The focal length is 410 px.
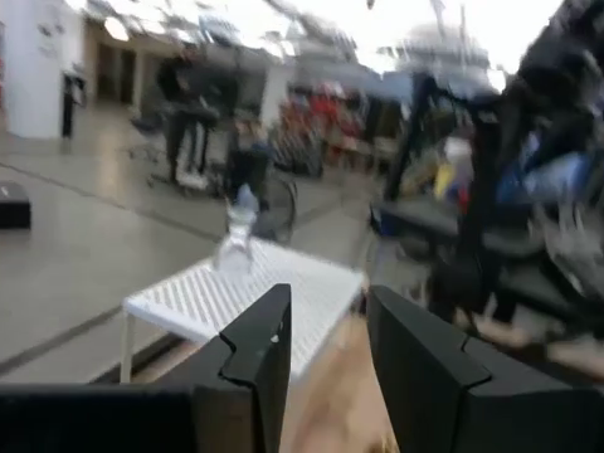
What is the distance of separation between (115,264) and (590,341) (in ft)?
7.56

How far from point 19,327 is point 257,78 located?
3396 mm

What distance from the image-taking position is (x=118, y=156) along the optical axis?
14.291 ft

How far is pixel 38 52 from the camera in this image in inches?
158.36

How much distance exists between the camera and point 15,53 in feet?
12.90

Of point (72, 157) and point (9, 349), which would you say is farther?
point (72, 157)

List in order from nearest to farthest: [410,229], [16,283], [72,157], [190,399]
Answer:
[190,399]
[410,229]
[16,283]
[72,157]

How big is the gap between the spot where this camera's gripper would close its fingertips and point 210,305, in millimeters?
385

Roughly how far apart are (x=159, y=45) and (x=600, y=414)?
5.31 metres

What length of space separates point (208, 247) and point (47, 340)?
120.8 centimetres

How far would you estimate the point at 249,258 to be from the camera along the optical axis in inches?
21.95

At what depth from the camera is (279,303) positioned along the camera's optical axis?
0.301 ft

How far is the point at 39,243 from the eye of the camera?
95.90 inches

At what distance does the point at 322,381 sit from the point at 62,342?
1605 mm

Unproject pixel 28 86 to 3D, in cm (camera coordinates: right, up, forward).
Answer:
(-280.6, 143.6, 408.4)

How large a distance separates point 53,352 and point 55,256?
0.89 meters

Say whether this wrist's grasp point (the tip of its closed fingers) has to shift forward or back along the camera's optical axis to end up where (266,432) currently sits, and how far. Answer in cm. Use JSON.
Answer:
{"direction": "back", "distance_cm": 4.2}

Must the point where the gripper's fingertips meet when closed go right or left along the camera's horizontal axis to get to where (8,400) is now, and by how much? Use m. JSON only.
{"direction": "left", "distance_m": 0.034}

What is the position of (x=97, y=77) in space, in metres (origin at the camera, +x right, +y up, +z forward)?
(-2.450, 1.783, 4.804)

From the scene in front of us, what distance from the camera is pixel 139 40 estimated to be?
4657 mm

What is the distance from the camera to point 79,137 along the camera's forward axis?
4.74m

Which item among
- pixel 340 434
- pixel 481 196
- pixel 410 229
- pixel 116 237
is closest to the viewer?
pixel 340 434

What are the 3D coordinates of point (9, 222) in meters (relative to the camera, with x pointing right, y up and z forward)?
(-1.925, 0.029, 2.613)

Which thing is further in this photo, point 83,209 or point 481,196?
point 83,209

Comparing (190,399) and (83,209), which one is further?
(83,209)

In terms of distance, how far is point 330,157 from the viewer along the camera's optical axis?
15.202 feet

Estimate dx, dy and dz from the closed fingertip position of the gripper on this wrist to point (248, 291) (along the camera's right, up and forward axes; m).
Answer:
(-0.076, -0.062, 0.401)
